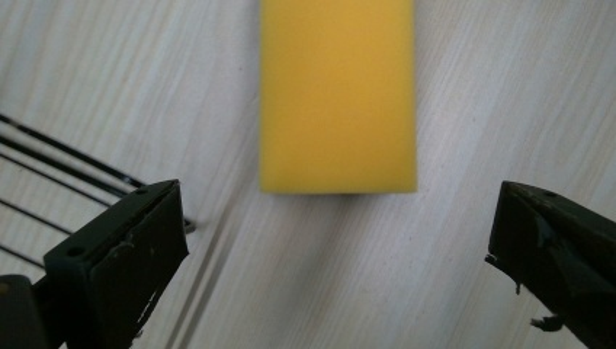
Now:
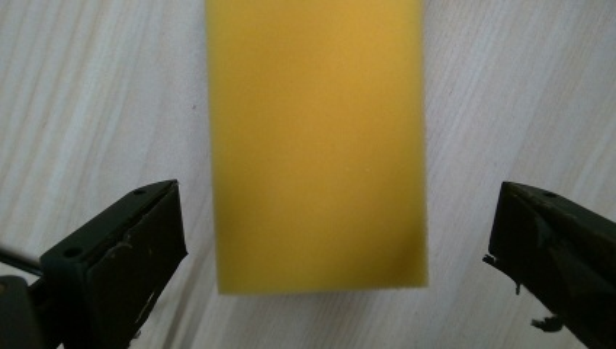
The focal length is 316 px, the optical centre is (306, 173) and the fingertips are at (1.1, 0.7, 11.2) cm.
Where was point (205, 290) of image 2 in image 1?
[241, 213]
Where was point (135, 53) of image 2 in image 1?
[198, 27]
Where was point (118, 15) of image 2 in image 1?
[187, 0]
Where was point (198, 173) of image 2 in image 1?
[241, 119]
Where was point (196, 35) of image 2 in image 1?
[245, 16]
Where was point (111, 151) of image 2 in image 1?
[174, 101]
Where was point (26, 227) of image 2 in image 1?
[106, 157]
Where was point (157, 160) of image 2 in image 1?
[209, 108]
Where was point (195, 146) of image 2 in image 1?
[239, 98]
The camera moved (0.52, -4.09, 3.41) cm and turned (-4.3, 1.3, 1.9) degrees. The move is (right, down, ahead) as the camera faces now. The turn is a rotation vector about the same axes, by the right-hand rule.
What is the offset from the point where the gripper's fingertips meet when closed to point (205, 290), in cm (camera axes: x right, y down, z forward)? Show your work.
Match in image 1: (241, 213)
Lens distortion: small
Corrected for the turn = (241, 213) rotated by (4.3, -1.3, -1.9) degrees = (235, 191)
Shift in y = 191 − 290 = -99 px
Pixels from centre = 191 − 173 = 18 px
Depth = (focal length × move down − pixels from centre × move ahead) / shift = (316 × (-4.09) − 18 × 3.41) / (-99) = (-1292.44 − 61.38) / (-99) = -1353.82 / (-99) = 13.7 cm
Right of the camera = (x − centre x) × depth / focal length = (205 − 306) × 13.7 / 316 = -4.4 cm
Down from the camera = (y − centre y) × depth / focal length = (290 − 173) × 13.7 / 316 = 5.1 cm
Offset = (right, down, depth) − fingertips = (-4.4, 5.1, 13.7) − (1.1, 0.7, 11.2) = (-5.5, 4.4, 2.5) cm
Between the fingers? no
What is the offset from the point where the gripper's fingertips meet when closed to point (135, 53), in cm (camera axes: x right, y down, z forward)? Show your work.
Match in image 1: (198, 27)
Lens distortion: small
Corrected for the turn = (198, 27) rotated by (4.3, -1.3, -1.9) degrees = (180, 0)
Shift in y = 0 − 53 = -53 px
Pixels from centre = 0 − 173 = -173 px
Depth = (focal length × move down − pixels from centre × move ahead) / shift = (316 × (-4.09) − (-173) × 3.41) / (-53) = (-1292.44 − (-589.93)) / (-53) = -702.51 / (-53) = 13.3 cm
Right of the camera = (x − centre x) × depth / focal length = (135 − 306) × 13.3 / 316 = -7.2 cm
Down from the camera = (y − centre y) × depth / focal length = (53 − 173) × 13.3 / 316 = -5.1 cm
Offset = (right, down, depth) − fingertips = (-7.2, -5.1, 13.3) − (1.1, 0.7, 11.2) = (-8.3, -5.8, 2.1) cm
Between the fingers? no
